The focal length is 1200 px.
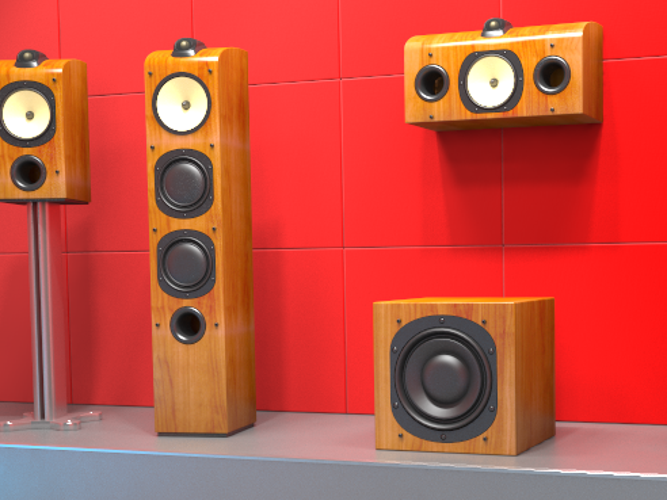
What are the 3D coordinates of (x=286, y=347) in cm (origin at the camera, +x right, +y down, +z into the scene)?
(-14, 30, 370)

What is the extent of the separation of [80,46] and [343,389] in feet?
4.65

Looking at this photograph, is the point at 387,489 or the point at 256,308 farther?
the point at 256,308

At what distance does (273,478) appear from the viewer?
2.82 meters

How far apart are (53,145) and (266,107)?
659mm

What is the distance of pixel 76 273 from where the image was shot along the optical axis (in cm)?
404

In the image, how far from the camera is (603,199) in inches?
129

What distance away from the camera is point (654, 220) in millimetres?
3214

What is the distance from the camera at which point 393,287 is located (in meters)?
3.55

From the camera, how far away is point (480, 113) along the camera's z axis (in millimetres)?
3196

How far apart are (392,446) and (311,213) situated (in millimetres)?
1001

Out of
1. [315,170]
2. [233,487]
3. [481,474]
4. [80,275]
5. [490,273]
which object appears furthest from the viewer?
[80,275]

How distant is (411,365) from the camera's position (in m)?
2.87

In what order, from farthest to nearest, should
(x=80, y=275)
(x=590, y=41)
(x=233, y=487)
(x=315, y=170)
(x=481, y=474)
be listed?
(x=80, y=275) > (x=315, y=170) > (x=590, y=41) > (x=233, y=487) > (x=481, y=474)

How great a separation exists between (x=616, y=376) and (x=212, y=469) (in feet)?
3.75

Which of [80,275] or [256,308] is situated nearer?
[256,308]

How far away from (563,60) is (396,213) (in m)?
0.72

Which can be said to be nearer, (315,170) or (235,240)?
(235,240)

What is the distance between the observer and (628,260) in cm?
325

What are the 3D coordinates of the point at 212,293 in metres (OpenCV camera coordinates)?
(-0.31, 0.12, 3.19)

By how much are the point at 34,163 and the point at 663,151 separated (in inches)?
67.8

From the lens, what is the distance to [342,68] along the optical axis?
3.62m

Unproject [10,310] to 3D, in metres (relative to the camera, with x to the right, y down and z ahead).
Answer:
(-1.08, 0.21, 4.16)
